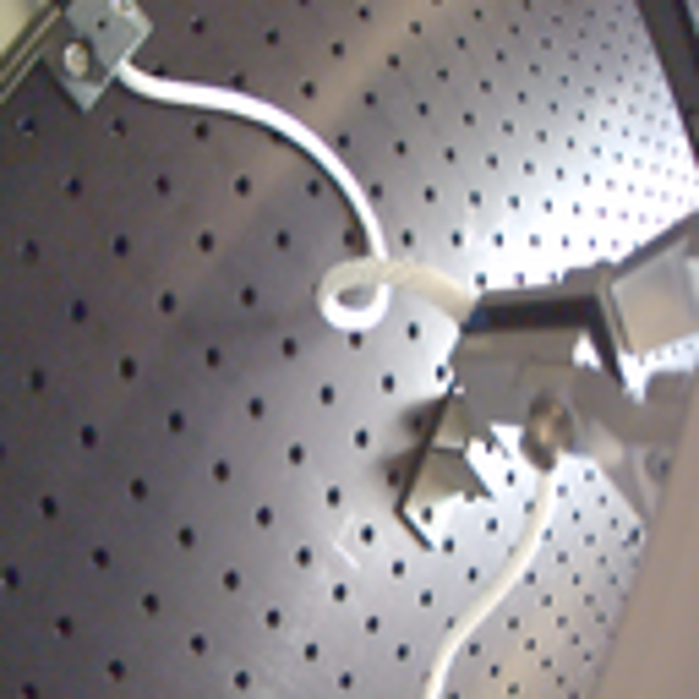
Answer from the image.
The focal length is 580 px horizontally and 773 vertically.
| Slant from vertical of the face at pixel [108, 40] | 87° |
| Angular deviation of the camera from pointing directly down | 35° |
